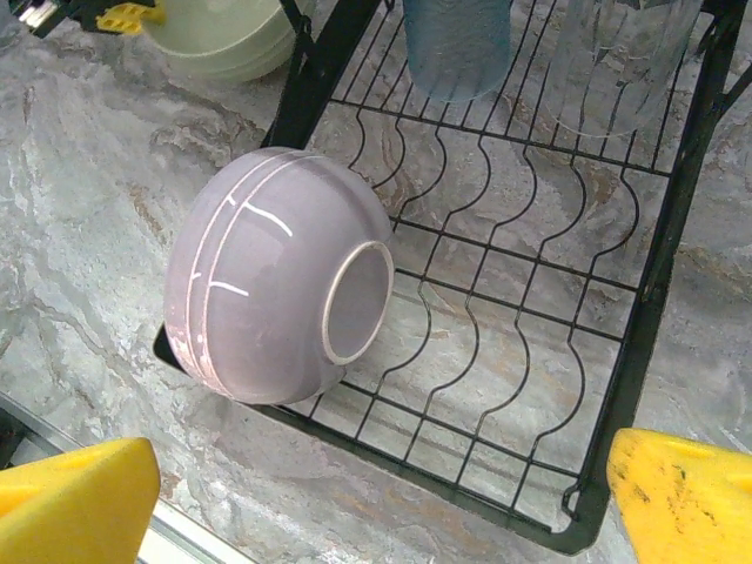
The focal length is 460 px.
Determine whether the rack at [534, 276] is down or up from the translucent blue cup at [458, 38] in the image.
down
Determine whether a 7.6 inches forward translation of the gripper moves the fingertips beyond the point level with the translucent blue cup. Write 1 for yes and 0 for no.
0
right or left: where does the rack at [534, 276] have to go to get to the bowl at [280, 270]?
left
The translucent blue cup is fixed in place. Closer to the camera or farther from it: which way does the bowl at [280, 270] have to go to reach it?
farther
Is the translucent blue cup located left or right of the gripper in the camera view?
right
